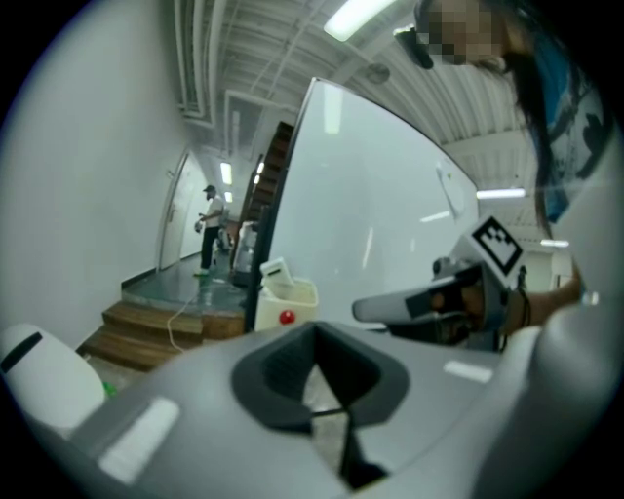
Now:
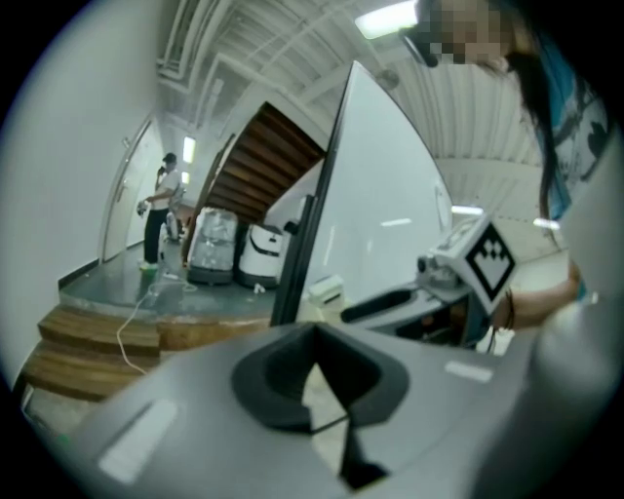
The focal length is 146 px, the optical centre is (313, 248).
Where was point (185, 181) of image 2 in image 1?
[229, 200]
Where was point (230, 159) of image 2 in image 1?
[262, 177]
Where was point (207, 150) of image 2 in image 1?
[242, 171]
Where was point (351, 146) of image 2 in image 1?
[304, 160]
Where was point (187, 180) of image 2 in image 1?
[230, 199]
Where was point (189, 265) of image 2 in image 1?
[234, 271]
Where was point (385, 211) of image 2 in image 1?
[348, 205]
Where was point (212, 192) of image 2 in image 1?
[251, 207]
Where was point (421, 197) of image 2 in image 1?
[410, 184]
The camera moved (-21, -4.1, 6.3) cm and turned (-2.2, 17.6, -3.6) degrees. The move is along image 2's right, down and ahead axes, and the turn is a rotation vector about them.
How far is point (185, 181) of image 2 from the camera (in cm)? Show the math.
Match in image 1: (229, 200)
Lens distortion: too large to triangulate
Depth by eye ≈ 373.2 cm
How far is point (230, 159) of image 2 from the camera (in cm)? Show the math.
Match in image 1: (262, 177)
Lens distortion: too large to triangulate
Depth by eye ≈ 192.2 cm
